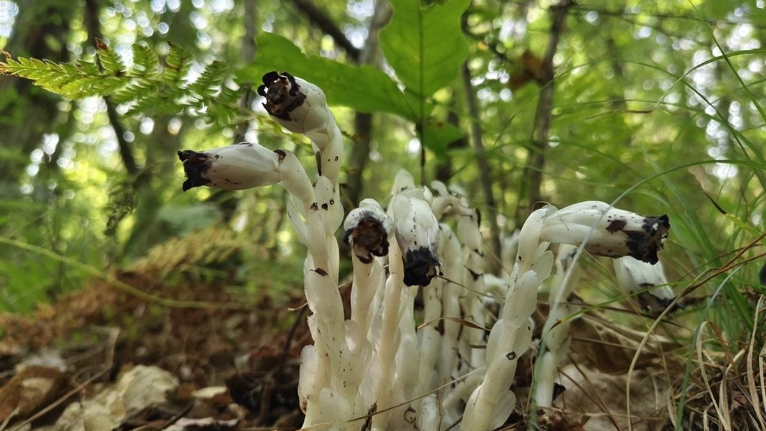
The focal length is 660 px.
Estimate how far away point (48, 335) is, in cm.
37.2
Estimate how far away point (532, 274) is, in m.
0.184
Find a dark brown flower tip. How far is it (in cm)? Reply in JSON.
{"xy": [648, 239], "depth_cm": 17.2}
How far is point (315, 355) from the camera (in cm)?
19.5
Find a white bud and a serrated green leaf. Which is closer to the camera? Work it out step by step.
White bud: pixel (608, 230), depth ≈ 17.7 cm
Serrated green leaf: pixel (329, 77), depth ≈ 25.6 cm
Depths: 17.7 < 25.6
Answer: white bud
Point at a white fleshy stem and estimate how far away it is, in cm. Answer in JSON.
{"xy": [510, 331], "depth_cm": 18.6}
